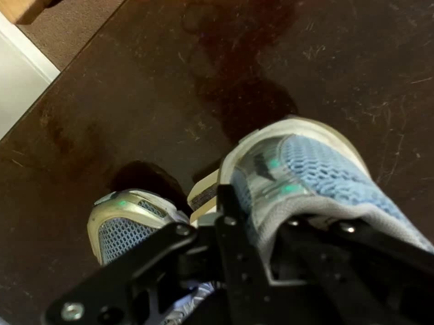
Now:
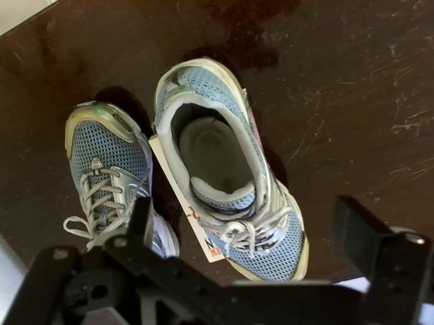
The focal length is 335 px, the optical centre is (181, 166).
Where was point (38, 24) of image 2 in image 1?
[30, 123]
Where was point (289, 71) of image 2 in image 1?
[339, 89]
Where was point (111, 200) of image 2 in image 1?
hidden
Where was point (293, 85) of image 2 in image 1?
[350, 103]
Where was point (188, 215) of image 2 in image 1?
hidden
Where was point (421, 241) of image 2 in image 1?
on the gripper
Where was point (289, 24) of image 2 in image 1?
[324, 34]
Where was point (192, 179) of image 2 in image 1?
hidden
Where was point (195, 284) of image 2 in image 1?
on the gripper
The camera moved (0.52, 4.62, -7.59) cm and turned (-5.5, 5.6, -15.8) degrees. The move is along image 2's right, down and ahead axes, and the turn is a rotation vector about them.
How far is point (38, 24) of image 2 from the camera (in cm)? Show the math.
Same point in image 1: (30, 123)
Lens distortion: small
With the camera's turn undone = (30, 123) rotated by (5.5, -5.6, 15.8) degrees = (9, 40)
Shift in x = 9 − 38 = -29 px
Pixels from centre = 9 − 181 = -172 px
Depth = (focal length × move right − pixels from centre × move ahead) / shift = (335 × 0.52 − (-172) × (-7.59)) / (-29) = (174.2 − 1305.48) / (-29) = -1131.28 / (-29) = 39.0 cm
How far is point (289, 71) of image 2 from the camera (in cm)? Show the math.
Same point in image 1: (339, 89)
Lens distortion: small
With the camera's turn undone = (339, 89) rotated by (5.5, -5.6, 15.8) degrees = (322, 100)
Shift in x = 322 − 289 = 33 px
Pixels from centre = 322 − 181 = 141 px
Depth = (focal length × move right − pixels from centre × move ahead) / shift = (335 × 0.52 − 141 × (-7.59)) / 33 = (174.2 − (-1070.19)) / 33 = 1244.39 / 33 = 37.7 cm
